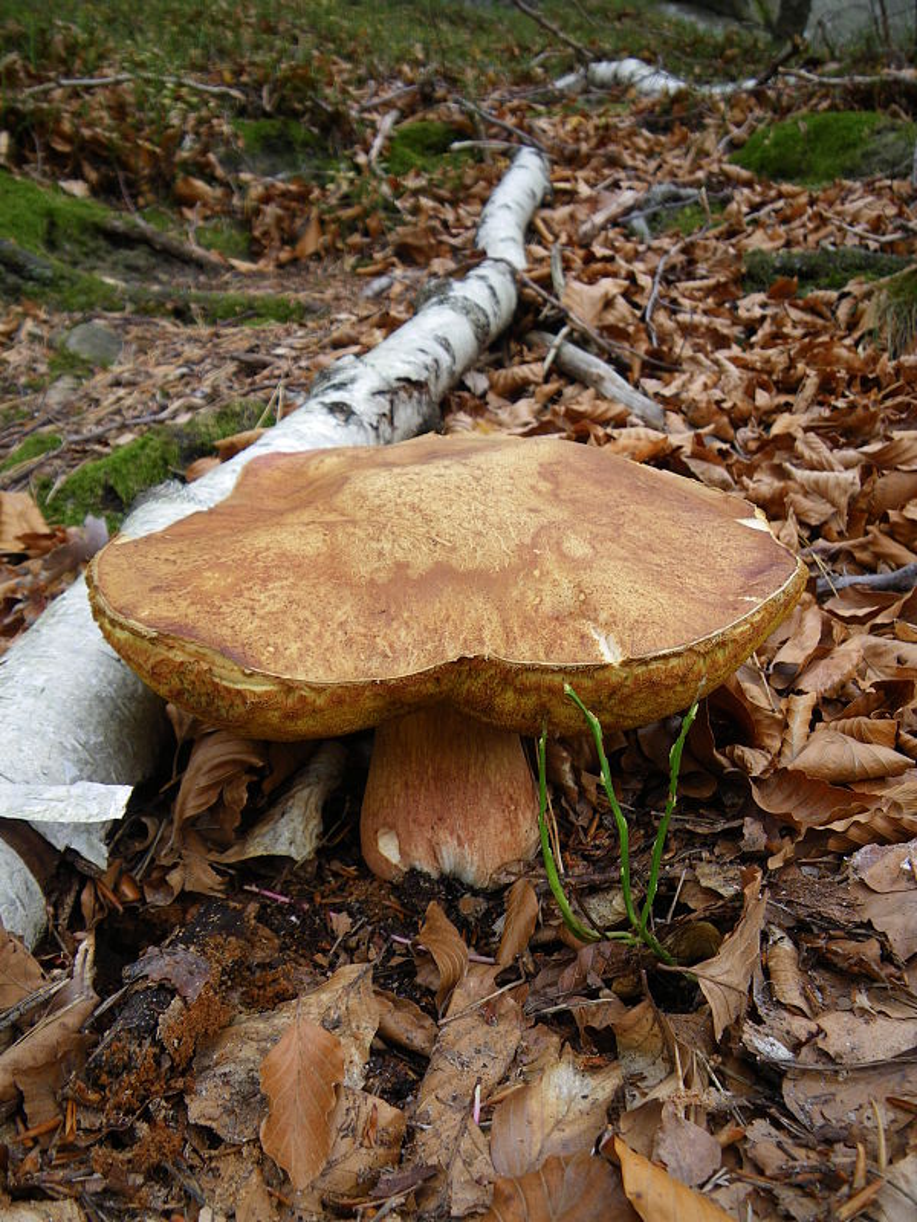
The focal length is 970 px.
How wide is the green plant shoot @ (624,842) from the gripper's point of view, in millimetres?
34 millimetres
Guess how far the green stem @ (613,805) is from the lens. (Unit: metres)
0.256 metres
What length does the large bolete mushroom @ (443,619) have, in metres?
0.208 metres
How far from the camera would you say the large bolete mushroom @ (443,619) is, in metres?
0.280 metres
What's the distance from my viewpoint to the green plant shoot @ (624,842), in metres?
0.261 metres
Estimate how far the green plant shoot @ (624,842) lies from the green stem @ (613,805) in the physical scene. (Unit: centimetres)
1.2 centimetres
